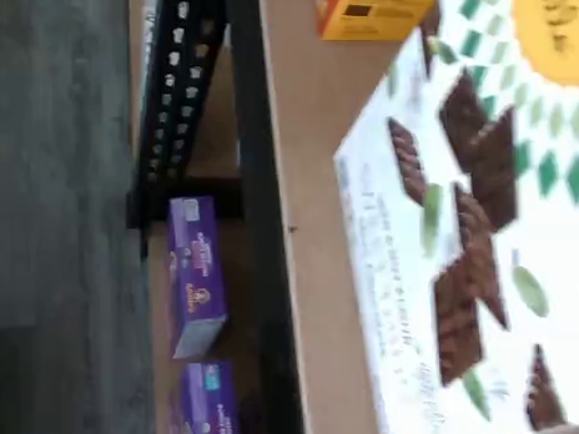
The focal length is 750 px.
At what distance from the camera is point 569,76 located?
0.185 meters

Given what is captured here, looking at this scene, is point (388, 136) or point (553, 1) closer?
point (553, 1)

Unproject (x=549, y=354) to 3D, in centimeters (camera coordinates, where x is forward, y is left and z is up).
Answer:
(19.5, -6.6, -3.5)

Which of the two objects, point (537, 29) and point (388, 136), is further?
point (388, 136)

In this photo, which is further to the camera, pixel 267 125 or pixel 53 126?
pixel 53 126

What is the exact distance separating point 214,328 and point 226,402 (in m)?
0.102

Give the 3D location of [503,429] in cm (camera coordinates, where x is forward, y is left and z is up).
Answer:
(21.9, -6.1, -6.1)

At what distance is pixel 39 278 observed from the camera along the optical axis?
1031mm

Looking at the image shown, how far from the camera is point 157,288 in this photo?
39.46 inches

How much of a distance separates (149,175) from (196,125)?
15.3cm

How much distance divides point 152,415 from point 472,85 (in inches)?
33.79

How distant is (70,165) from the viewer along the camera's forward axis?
3.638ft

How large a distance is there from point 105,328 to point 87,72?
41.4cm

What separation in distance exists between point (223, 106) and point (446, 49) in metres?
0.877

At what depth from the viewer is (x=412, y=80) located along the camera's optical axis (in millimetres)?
270

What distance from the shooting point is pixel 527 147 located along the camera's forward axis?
0.201 metres

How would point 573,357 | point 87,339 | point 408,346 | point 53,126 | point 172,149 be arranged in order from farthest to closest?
point 53,126, point 87,339, point 172,149, point 408,346, point 573,357

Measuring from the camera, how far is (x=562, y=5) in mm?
188

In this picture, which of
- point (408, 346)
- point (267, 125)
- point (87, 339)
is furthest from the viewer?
point (87, 339)

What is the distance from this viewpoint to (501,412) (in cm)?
21.8

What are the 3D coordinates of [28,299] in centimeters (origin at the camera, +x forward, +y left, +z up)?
(101.6, 35.4, -11.2)

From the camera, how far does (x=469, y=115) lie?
23.0cm

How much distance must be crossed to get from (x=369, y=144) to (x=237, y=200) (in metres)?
0.702
